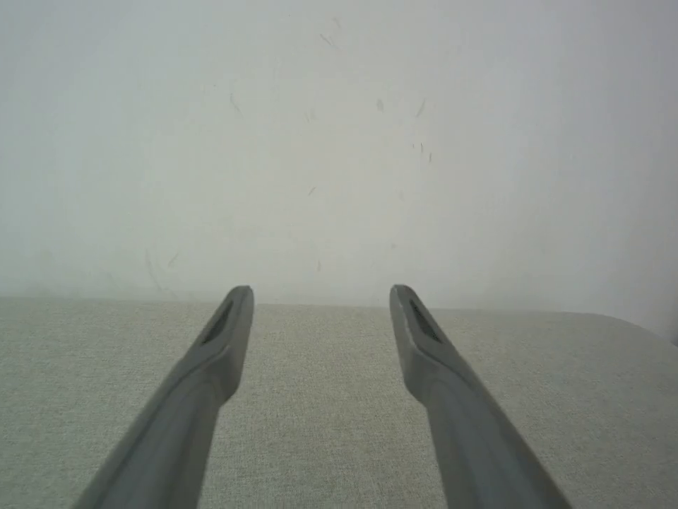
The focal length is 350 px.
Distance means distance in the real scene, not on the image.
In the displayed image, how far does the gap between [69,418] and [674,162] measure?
0.923 metres

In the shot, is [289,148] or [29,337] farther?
[289,148]

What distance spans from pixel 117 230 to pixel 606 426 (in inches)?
23.24

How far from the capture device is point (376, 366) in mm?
321

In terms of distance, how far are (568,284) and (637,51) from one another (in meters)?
0.410

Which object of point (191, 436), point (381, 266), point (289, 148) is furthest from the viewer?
point (381, 266)

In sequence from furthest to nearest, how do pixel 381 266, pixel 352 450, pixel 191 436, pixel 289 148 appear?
pixel 381 266 → pixel 289 148 → pixel 352 450 → pixel 191 436

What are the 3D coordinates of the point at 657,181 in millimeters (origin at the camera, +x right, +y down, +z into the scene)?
(583, -134, 623)

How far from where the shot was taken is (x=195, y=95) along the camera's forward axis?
425 millimetres

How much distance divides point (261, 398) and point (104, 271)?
14.66 inches

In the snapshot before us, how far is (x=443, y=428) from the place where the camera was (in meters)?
0.068

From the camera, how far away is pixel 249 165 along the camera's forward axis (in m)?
0.475

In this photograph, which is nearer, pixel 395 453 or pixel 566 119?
pixel 395 453

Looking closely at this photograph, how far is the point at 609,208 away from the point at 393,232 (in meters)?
0.412

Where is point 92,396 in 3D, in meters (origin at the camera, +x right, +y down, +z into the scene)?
(-0.186, 0.107, 0.258)

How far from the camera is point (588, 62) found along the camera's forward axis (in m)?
0.502

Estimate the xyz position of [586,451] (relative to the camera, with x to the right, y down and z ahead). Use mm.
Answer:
(186, 148, 261)

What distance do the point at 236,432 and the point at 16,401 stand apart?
164mm

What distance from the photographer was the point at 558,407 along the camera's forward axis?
11.78 inches

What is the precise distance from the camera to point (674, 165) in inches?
24.16

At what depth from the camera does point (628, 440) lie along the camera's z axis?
0.275 meters

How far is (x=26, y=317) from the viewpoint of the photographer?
346mm

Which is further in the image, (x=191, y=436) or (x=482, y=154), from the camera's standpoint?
(x=482, y=154)
